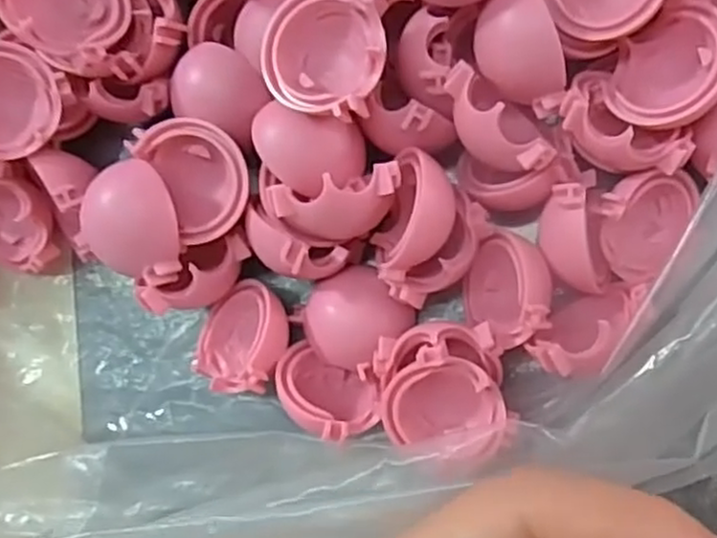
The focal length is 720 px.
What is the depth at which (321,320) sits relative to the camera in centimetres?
18.6

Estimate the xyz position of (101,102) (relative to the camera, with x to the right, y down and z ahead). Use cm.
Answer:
(-6.5, -4.2, 19.4)

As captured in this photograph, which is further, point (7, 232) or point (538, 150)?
point (7, 232)

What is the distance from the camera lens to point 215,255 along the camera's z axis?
18.6 cm

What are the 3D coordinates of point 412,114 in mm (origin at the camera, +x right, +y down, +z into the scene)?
(13, -36, 169)

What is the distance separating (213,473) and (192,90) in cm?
9.8

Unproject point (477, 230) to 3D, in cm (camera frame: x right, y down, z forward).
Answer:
(2.9, -0.9, 17.3)

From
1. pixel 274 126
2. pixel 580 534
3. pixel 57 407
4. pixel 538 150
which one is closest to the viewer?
pixel 580 534

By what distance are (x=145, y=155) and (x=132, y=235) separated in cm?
2.1

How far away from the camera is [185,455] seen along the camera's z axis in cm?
19.4

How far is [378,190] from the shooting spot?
16.5 centimetres

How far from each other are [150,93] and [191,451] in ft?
0.306

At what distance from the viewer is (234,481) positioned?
0.187 metres

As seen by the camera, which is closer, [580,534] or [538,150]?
[580,534]

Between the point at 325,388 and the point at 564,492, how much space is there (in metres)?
0.083

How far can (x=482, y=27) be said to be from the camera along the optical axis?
168mm

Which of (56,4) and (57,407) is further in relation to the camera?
(57,407)

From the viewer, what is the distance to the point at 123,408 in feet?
0.682

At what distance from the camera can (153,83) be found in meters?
0.193

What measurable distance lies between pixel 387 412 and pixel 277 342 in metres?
0.033

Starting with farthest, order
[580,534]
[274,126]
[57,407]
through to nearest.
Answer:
1. [57,407]
2. [274,126]
3. [580,534]

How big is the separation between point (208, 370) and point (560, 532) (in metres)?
0.109

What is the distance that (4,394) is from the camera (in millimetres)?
212
